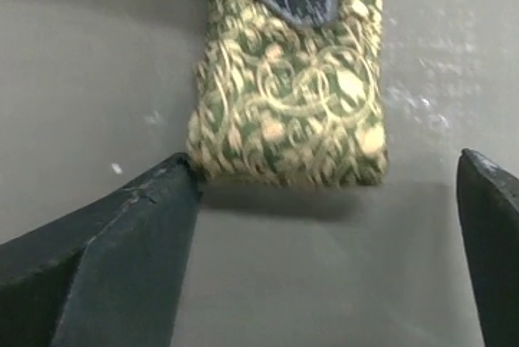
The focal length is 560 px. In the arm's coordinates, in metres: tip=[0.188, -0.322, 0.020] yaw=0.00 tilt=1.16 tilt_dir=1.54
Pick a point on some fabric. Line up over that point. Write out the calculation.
Fabric: pixel (289, 114)
Going straight down, the gripper lands at: (324, 166)
Gap right in the picture ≈ -0.009 m
Gap up in the picture ≈ 0.010 m
Picture right, in the arm's axes = (cos(yaw), sin(yaw)) = (cos(0.00), sin(0.00)) = (1.000, 0.000)
Picture up, in the arm's axes = (-sin(yaw), cos(yaw)) = (0.000, 1.000)
Move = gap right · picture right + gap up · picture up = -0.009 · (1.000, 0.000) + 0.010 · (0.000, 1.000) = (-0.009, 0.010) m
Target = tip + move = (0.188, -0.322) + (-0.009, 0.010) = (0.179, -0.312) m
Distance to move = √((-0.009)² + 0.010²) = 0.013 m
Lined up before the move (within 0.02 m)? 0.013 < 0.02, so yes
